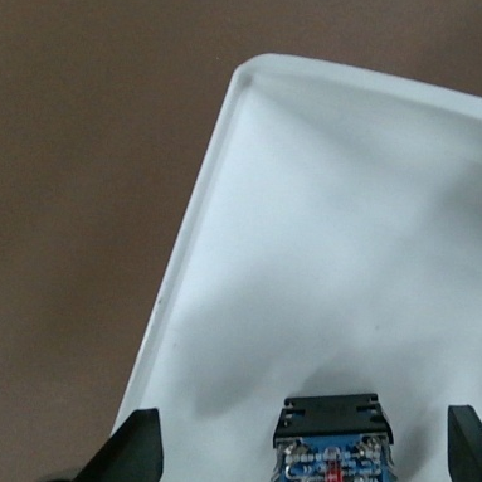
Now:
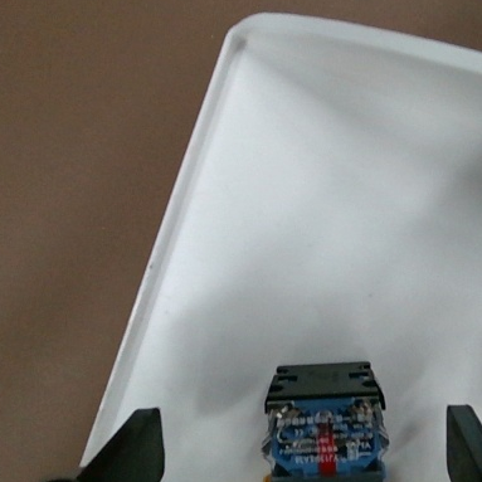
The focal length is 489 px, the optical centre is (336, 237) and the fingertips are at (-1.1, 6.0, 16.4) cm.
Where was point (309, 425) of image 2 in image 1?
[317, 462]
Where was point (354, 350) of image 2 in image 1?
[360, 381]
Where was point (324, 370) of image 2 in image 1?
[331, 403]
